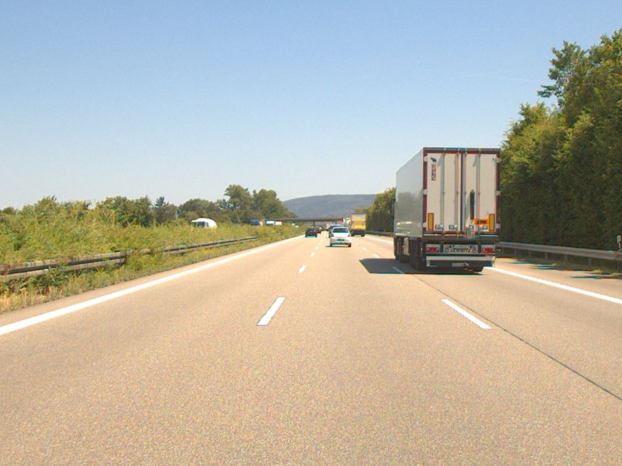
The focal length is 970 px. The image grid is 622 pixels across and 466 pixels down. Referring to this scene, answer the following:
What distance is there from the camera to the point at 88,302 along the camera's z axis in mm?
19222

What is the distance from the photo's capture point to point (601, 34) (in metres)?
43.4

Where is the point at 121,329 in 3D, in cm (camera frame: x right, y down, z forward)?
(-274, 134, 1433)

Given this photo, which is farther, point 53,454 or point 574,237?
point 574,237

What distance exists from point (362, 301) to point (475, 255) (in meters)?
13.1

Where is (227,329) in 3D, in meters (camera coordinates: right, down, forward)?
(-1.22, 1.36, 14.50)

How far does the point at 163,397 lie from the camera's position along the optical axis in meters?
8.79

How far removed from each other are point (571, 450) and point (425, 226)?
979 inches

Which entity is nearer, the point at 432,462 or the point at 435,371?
the point at 432,462

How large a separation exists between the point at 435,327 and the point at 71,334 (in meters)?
5.36

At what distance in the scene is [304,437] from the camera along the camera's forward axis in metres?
7.13

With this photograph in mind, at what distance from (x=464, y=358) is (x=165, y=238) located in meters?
27.1

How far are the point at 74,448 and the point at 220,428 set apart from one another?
3.63 ft

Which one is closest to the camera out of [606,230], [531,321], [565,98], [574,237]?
[531,321]

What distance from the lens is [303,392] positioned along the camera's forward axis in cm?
911

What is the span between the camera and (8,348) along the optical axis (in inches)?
480

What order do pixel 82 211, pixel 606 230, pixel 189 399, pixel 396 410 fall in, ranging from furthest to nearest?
pixel 606 230 > pixel 82 211 > pixel 189 399 > pixel 396 410

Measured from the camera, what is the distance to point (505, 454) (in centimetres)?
655

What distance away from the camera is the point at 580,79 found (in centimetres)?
5084

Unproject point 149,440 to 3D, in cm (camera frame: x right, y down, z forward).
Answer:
(-114, 140, 697)

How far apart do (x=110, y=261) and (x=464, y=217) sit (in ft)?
37.8

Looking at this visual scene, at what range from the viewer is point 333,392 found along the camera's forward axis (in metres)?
9.05

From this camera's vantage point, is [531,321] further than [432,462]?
Yes
